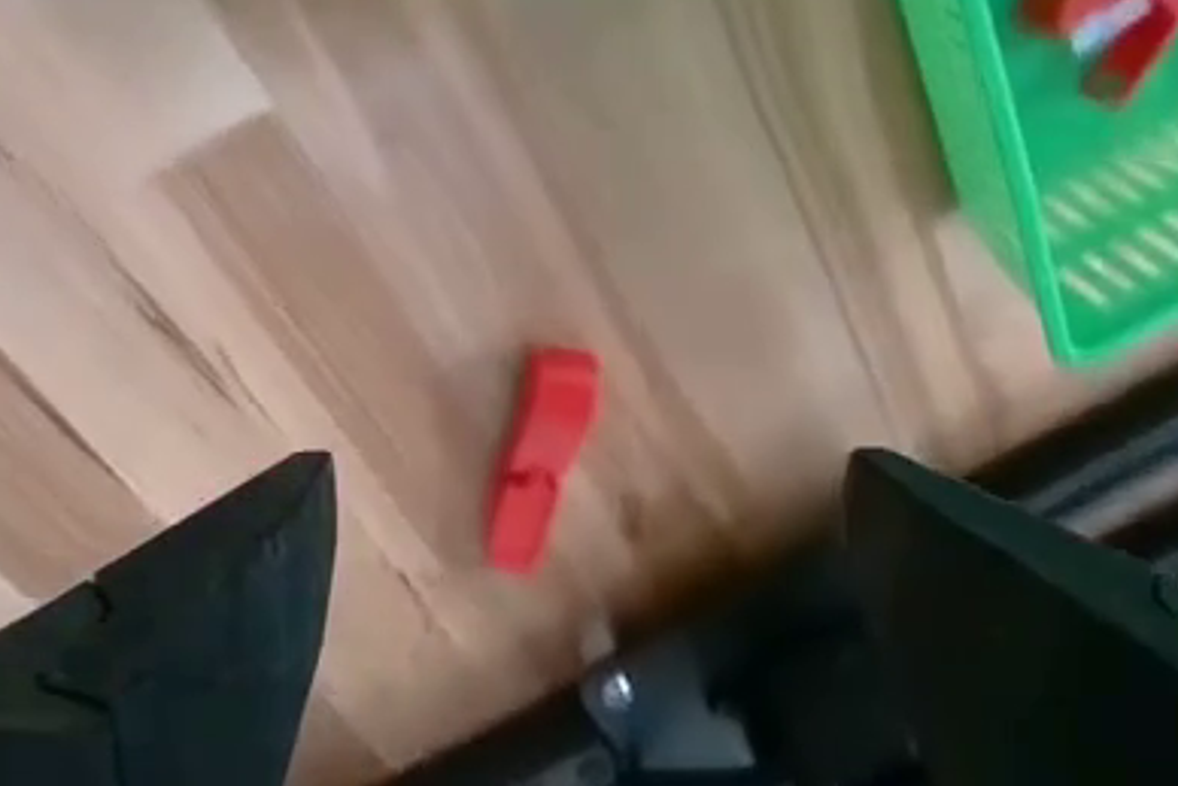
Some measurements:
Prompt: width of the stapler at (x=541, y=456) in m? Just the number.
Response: 0.021

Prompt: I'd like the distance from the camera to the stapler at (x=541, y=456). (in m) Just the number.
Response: 0.276

